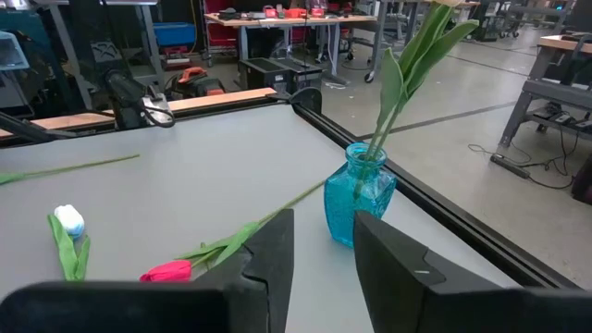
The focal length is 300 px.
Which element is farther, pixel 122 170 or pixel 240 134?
pixel 240 134

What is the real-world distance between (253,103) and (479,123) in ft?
8.77

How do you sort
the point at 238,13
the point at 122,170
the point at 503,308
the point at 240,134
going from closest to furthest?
1. the point at 503,308
2. the point at 122,170
3. the point at 240,134
4. the point at 238,13

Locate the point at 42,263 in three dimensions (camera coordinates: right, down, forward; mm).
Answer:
(-293, 109, 340)

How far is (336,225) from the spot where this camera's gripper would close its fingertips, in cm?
26.5

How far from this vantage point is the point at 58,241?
0.34m

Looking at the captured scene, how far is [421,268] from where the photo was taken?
0.209 ft

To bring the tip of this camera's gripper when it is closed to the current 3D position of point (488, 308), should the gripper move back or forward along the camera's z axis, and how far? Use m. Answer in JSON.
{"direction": "back", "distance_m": 0.067}

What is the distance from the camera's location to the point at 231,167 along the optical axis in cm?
52.1

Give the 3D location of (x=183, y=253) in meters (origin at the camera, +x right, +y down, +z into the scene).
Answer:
(-0.137, 0.104, 0.359)

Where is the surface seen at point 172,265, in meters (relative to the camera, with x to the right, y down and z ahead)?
(-0.132, 0.103, 0.313)

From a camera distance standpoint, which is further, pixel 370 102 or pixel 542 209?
pixel 370 102

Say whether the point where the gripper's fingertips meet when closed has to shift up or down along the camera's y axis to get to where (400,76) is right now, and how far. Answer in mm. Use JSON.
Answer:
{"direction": "up", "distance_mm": 84}

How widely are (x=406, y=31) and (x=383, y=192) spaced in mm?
4007

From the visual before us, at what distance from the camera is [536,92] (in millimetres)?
2119

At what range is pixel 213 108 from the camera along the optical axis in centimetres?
72.3

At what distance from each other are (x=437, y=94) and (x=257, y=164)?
3.38 metres

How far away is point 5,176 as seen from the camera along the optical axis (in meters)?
0.47

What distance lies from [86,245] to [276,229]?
0.38 meters

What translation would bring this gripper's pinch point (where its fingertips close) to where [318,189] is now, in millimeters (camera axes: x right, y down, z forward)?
(23, 15, 372)

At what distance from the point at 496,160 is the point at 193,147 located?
226.2cm

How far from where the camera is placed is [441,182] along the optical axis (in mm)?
1950

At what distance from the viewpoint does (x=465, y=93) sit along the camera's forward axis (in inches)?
134.42

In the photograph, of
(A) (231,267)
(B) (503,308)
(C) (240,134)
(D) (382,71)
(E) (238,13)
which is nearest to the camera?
(B) (503,308)

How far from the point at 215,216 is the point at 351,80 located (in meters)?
3.56

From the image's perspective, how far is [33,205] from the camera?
0.42 meters

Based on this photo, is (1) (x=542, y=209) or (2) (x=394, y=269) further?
(1) (x=542, y=209)
